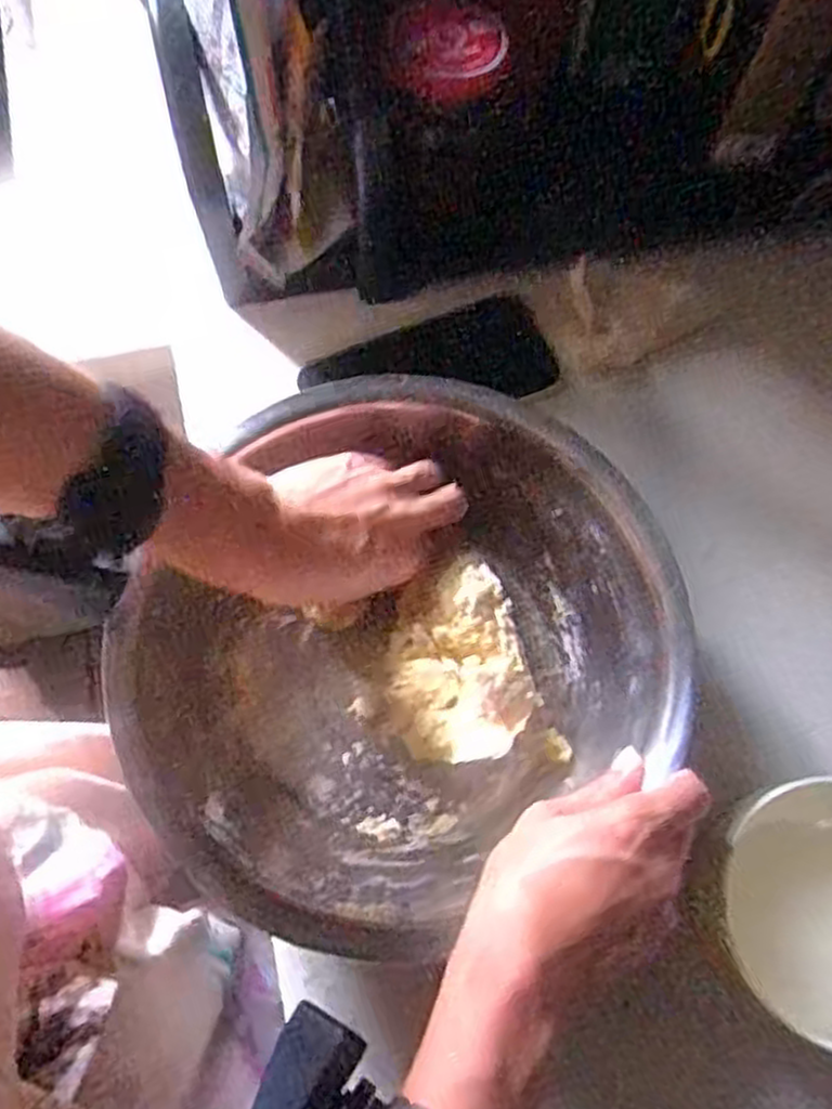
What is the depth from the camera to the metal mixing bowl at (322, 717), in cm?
42.5
